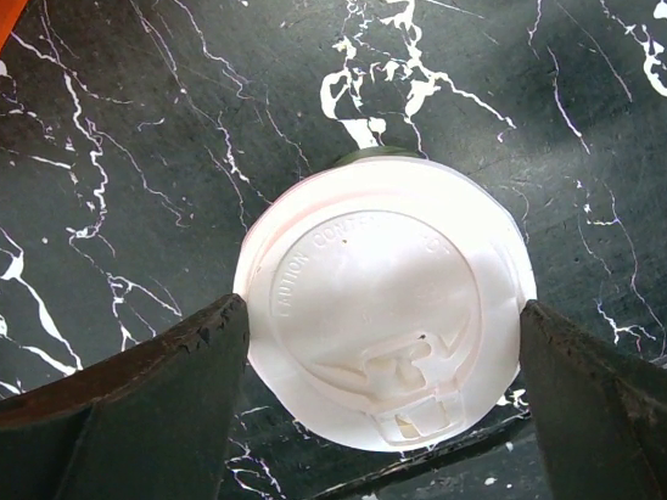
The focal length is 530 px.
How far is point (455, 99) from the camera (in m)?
0.241
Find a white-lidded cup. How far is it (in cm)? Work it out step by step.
Pixel: (384, 301)
Endpoints: (341, 165), (434, 445)
Span in pixels = √((434 − 341)² + (445 − 165)²) = 295 px
Real span ≈ 8.5 cm
Depth = focal length × real span ÷ span in pixels = 530 × 8.5 ÷ 295 = 15.3 cm
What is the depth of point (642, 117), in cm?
24.7
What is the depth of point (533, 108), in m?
0.244
